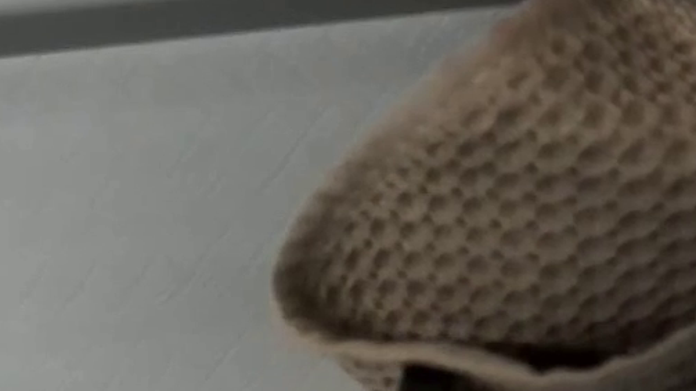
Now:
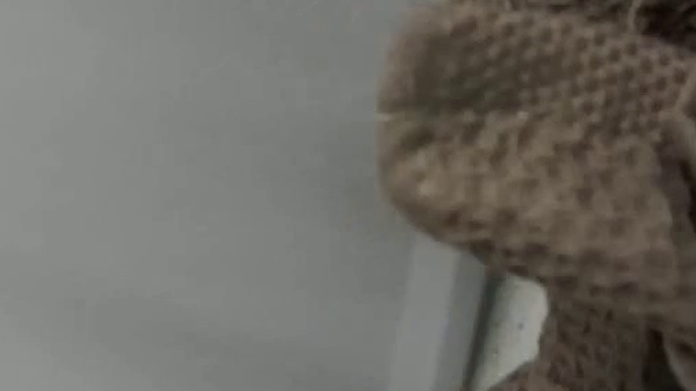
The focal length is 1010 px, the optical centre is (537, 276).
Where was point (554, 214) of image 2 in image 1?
moved
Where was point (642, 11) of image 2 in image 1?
moved
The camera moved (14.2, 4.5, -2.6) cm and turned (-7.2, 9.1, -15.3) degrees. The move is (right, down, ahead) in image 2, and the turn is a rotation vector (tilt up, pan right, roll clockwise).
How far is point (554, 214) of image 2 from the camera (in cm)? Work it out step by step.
In image 1: it moved, so can't triangulate
Depth by eye ≈ 13.6 cm
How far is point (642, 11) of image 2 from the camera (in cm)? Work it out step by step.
In image 1: it moved, so can't triangulate
Depth by eye ≈ 15.0 cm
